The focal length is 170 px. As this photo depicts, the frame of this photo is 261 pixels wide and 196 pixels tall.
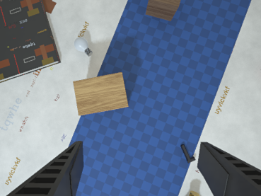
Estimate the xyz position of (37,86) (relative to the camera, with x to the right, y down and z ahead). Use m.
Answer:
(-0.185, -0.023, 0.331)

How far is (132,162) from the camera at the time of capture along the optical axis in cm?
33.1

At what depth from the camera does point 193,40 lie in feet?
1.119

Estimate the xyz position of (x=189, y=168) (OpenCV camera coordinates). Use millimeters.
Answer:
(107, 131, 336)

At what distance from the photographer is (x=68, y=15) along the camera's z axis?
13.25 inches

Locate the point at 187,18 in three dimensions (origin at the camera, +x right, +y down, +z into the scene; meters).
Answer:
(0.110, -0.155, 0.342)

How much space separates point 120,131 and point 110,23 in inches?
8.42

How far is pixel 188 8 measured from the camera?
34.3 centimetres

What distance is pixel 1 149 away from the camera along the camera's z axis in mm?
325

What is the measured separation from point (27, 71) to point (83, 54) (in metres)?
0.115

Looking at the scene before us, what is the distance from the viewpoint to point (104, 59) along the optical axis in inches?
13.18

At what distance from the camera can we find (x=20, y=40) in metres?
0.318

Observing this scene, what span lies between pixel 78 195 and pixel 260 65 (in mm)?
421

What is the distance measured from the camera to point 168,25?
0.341 m

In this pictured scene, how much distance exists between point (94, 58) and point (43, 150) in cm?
20.6

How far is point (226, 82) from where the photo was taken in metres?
0.343
